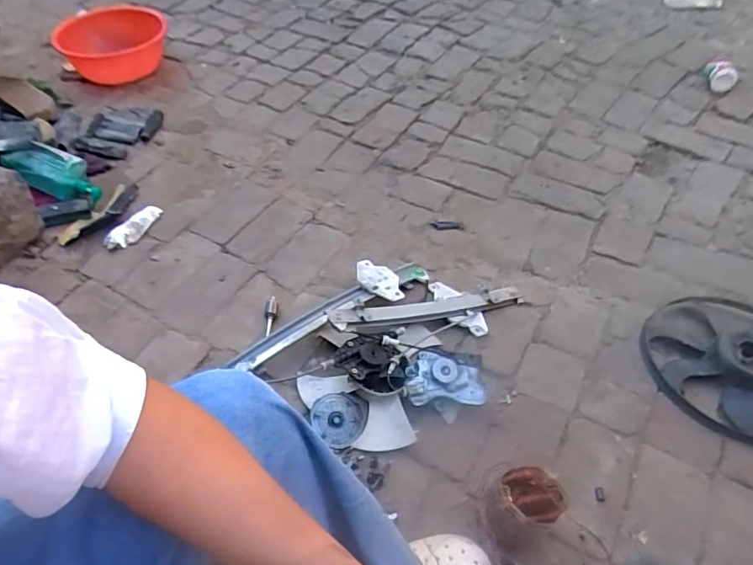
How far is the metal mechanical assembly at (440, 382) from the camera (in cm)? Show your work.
Edges: (404, 392), (486, 392)
Real size ~ 14.9 cm
Size in the image = 486 - 404 = 82 px
Focal length ~ 500 px
Distance = focal length * real size / size in the image = 500 * 14.9 / 82 = 90.9 cm
